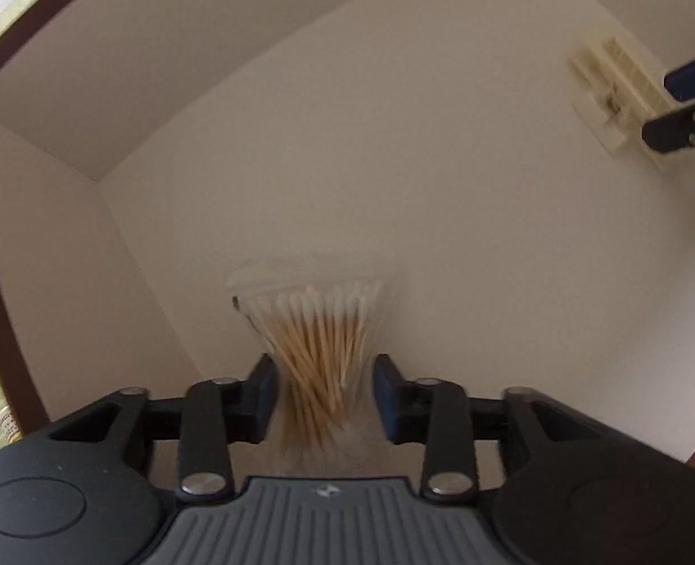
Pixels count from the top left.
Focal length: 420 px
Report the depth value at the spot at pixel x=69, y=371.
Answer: 4.1 inches
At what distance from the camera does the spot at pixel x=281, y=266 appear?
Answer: 7.6 inches
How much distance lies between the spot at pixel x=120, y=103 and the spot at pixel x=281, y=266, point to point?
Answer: 4.7 inches
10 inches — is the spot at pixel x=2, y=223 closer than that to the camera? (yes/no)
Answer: Yes
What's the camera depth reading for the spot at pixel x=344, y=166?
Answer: 7.9 inches
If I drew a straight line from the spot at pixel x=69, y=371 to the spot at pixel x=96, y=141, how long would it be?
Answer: 5.5 inches
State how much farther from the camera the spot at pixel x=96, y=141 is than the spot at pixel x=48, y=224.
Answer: 2.0 inches
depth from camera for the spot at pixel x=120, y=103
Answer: 7.0 inches
